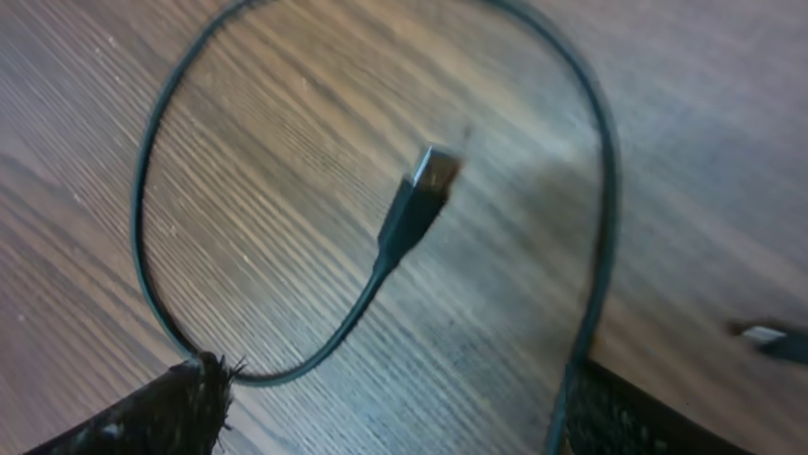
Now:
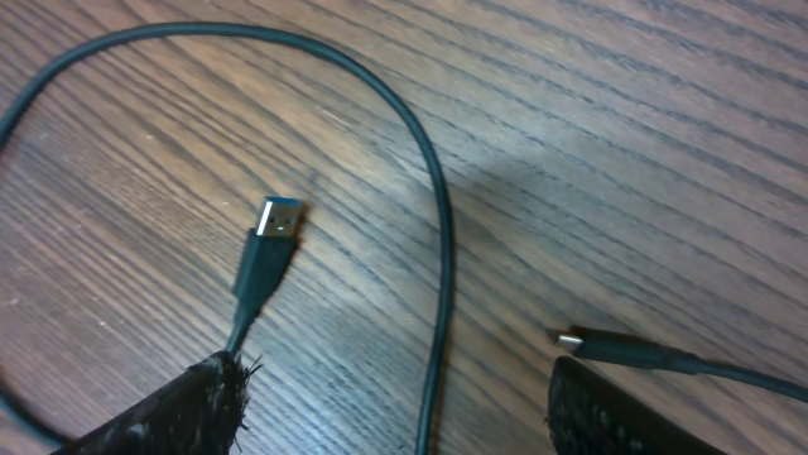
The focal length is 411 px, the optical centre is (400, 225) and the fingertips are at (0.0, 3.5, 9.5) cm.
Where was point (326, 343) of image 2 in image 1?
[464, 303]
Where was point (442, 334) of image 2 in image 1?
[594, 312]
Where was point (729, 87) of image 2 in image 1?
out of view
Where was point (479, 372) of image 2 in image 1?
[632, 354]
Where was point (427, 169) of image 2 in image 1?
[598, 128]
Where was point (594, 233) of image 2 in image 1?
out of view
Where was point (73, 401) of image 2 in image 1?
[216, 326]
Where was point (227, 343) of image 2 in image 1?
[362, 292]
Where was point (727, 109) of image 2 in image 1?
out of view
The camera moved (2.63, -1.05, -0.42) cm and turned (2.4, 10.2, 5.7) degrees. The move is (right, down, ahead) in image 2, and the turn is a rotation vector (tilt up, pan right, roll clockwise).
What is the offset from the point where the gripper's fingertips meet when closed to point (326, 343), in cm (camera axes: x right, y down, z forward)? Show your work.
Same point in image 1: (464, 303)
Lens distortion: small
Corrected for the turn = (464, 303) rotated by (-2.4, -10.2, -5.7) degrees = (399, 317)
Shift in x = 399 - 326 = 73 px
Pixels from centre = 399 - 400 = -1 px
Depth = (focal length × move right - pixels from centre × move ahead) / shift = (411 × 2.63 - (-1) × (-0.42)) / 73 = (1080.93 - 0.42) / 73 = 1080.51 / 73 = 14.8 cm
Right of the camera = (x - centre x) × depth / focal length = (326 - 400) × 14.8 / 411 = -2.7 cm
Down from the camera = (y - centre y) × depth / focal length = (343 - 225) × 14.8 / 411 = 4.2 cm
From the fingertips = (right, down, depth) - fingertips = (-2.7, 4.2, 14.8) - (0.0, 3.5, 9.5) = (-2.7, 0.7, 5.3) cm
Between the fingers? no
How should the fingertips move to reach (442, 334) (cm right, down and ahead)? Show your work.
Same point in image 1: (594, 312)
Lens distortion: small
Corrected for the turn = (594, 312) rotated by (-2.4, -10.2, -5.7) degrees = (520, 309)
Shift in x = 520 - 442 = 78 px
Pixels from centre = 520 - 400 = 120 px
Depth = (focal length × move right - pixels from centre × move ahead) / shift = (411 × 2.63 - 120 × (-0.42)) / 78 = (1080.93 - (-50.4)) / 78 = 1131.33 / 78 = 14.5 cm
Right of the camera = (x - centre x) × depth / focal length = (442 - 400) × 14.5 / 411 = 1.5 cm
Down from the camera = (y - centre y) × depth / focal length = (334 - 225) × 14.5 / 411 = 3.8 cm
From the fingertips = (right, down, depth) - fingertips = (1.5, 3.8, 14.5) - (0.0, 3.5, 9.5) = (1.5, 0.3, 5.0) cm
Between the fingers? no
